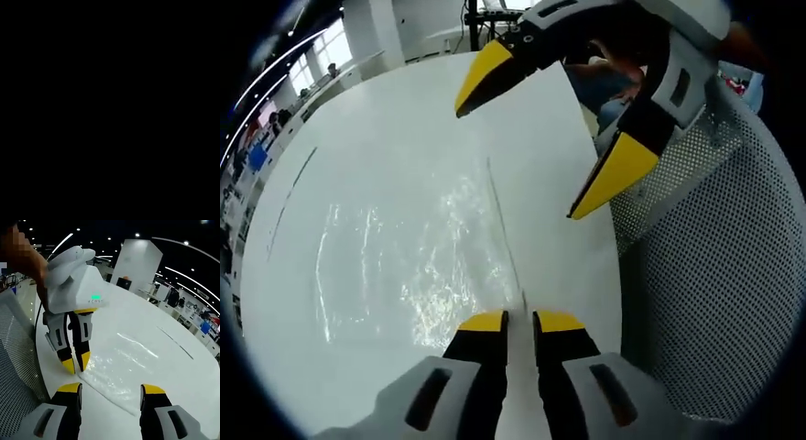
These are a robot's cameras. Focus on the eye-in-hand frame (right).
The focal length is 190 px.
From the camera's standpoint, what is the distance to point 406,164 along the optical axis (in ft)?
0.656

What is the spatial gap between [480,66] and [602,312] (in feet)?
0.627

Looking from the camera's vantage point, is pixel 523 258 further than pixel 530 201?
No

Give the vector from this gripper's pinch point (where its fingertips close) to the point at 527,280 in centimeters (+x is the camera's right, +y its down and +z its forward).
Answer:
(0.9, -0.6, 1.9)

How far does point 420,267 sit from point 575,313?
5.08 inches

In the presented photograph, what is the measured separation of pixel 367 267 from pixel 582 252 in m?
0.198

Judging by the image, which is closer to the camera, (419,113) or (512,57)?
(512,57)

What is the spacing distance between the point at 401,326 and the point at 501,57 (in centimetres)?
20.2

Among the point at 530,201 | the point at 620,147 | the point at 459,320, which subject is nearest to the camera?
the point at 620,147

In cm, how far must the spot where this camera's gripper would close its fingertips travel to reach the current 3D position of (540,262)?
3.7

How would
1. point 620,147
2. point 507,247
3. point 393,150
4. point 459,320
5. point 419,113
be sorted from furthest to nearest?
point 419,113 → point 393,150 → point 507,247 → point 459,320 → point 620,147

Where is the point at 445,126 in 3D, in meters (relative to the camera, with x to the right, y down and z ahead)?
(-0.102, -0.132, 0.234)

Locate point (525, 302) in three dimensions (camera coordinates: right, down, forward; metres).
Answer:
(0.005, 0.059, 0.135)

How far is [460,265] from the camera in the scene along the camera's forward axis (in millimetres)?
147

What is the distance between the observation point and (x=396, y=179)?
0.190 meters

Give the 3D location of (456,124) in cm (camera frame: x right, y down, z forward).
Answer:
(-8.6, -13.4, 23.4)

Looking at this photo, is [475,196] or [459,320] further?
[475,196]

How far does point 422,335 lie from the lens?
0.119m

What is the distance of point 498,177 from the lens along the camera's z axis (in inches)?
7.41

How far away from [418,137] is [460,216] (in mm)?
153

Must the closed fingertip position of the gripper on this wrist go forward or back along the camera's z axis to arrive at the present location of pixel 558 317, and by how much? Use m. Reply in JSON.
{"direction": "back", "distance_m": 0.025}

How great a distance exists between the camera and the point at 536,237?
0.523ft

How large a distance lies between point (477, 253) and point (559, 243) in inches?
2.62

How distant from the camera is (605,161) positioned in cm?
8.4

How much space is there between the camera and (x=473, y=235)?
160 millimetres

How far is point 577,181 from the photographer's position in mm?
187

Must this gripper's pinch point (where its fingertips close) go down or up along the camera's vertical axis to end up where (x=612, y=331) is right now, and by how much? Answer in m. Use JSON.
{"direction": "down", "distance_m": 0.036}
